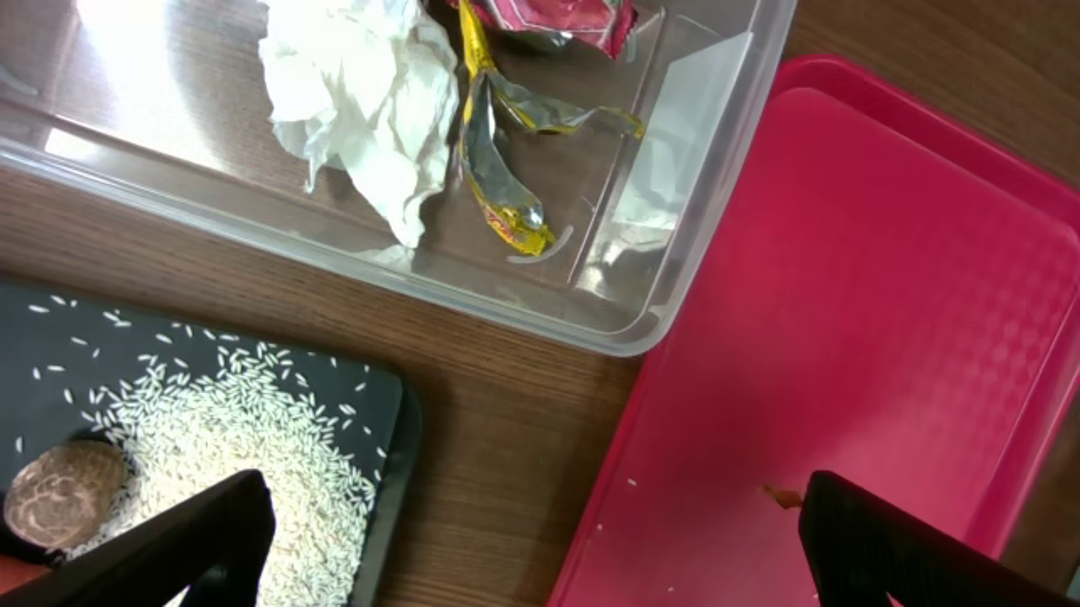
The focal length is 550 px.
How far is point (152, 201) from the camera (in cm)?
15.7
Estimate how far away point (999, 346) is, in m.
0.36
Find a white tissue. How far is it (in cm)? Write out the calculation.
Location: (358, 58)
Endpoints: (274, 123), (449, 123)
Span in pixels = 449 - 274 = 175 px
Real span ≈ 7.4 cm
Distance from the camera = focal length * real span / span in pixels = 550 * 7.4 / 175 = 23.3 cm
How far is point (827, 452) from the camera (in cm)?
34.3
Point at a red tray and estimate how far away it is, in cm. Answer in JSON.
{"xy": [868, 353], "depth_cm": 33.8}
